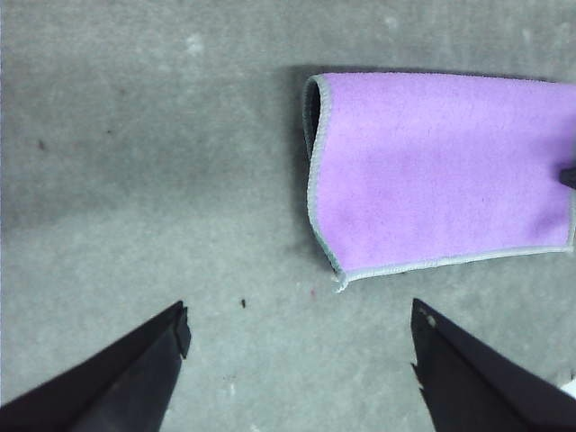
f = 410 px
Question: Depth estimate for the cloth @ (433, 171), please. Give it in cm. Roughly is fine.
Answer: approximately 27 centimetres

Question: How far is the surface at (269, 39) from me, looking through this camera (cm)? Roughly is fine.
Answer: approximately 23 centimetres

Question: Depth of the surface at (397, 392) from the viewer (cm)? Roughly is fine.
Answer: approximately 28 centimetres

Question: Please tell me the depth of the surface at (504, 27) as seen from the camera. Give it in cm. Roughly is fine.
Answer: approximately 30 centimetres

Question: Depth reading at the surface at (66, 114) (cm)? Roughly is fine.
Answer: approximately 19 centimetres

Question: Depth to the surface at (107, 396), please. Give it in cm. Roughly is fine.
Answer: approximately 8 centimetres

